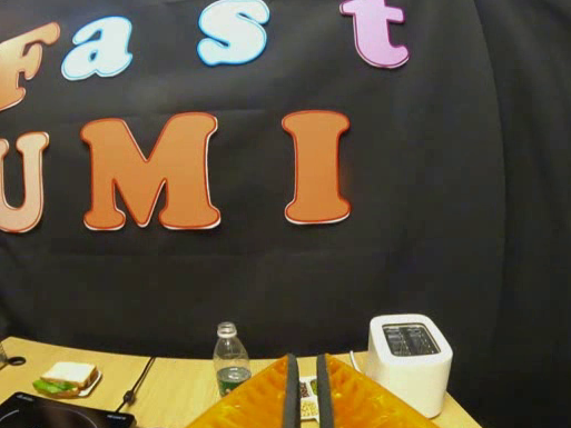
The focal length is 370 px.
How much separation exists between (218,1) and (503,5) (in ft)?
2.957

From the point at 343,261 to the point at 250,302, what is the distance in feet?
0.827

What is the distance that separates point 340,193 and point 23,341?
1.011m

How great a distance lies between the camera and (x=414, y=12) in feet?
2.722

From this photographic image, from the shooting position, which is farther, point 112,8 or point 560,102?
point 112,8

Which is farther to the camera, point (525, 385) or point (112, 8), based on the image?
point (112, 8)

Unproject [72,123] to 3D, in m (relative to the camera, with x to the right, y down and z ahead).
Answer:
(-0.578, -0.269, 0.810)

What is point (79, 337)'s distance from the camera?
0.837 meters

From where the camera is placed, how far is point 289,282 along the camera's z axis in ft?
2.767

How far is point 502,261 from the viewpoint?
2.763 feet

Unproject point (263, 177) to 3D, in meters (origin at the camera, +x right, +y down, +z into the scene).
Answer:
(-0.053, -0.097, 0.830)

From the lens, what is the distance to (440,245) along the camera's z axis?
33.28 inches

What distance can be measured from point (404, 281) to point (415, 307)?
0.089 meters

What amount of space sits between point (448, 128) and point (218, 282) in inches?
28.94

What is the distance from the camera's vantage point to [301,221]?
83.4cm

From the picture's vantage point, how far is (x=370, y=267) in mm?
844

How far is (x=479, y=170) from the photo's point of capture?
0.843 m

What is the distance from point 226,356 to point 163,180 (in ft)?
1.623

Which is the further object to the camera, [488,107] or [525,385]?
[488,107]

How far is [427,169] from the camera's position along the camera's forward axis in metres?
0.838

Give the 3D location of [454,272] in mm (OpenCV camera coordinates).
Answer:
(442, 179, 850)
